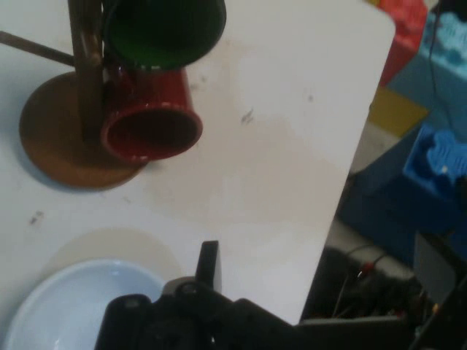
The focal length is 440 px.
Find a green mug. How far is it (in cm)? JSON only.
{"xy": [149, 34], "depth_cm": 34.7}
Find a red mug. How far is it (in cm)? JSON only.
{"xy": [151, 122], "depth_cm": 49.4}
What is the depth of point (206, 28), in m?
0.341
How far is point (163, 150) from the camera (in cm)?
47.6
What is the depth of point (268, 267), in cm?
51.4
